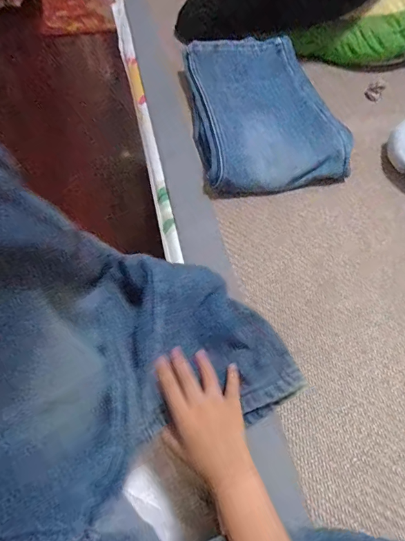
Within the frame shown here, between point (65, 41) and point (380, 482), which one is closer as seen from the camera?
point (380, 482)

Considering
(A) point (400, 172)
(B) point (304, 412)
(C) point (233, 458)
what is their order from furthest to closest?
(A) point (400, 172) → (B) point (304, 412) → (C) point (233, 458)

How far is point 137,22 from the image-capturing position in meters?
1.177

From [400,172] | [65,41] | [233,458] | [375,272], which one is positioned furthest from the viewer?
[65,41]

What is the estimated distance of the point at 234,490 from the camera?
1.073 ft

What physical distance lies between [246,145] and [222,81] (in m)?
0.192

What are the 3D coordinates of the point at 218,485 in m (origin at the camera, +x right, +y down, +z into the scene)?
(0.015, 0.190, 0.333)

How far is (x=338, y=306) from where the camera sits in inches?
18.82

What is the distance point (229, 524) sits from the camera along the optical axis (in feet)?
1.027

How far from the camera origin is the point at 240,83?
0.694 meters

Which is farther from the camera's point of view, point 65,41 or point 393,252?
point 65,41

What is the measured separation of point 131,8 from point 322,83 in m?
0.724

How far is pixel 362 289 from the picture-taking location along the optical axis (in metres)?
0.496

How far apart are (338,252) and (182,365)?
283 mm

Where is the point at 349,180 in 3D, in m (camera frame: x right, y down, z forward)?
(0.240, -0.146, 0.610)

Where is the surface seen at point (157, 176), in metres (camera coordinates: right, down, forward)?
(-0.076, -0.158, 0.630)

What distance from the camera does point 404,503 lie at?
35.5 cm

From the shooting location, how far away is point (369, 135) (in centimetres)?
69.0

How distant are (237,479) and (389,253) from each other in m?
0.374

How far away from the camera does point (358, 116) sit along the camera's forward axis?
28.39 inches

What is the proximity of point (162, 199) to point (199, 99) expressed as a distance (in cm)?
19.6

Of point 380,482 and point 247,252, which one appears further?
point 247,252

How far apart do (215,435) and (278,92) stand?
588 millimetres
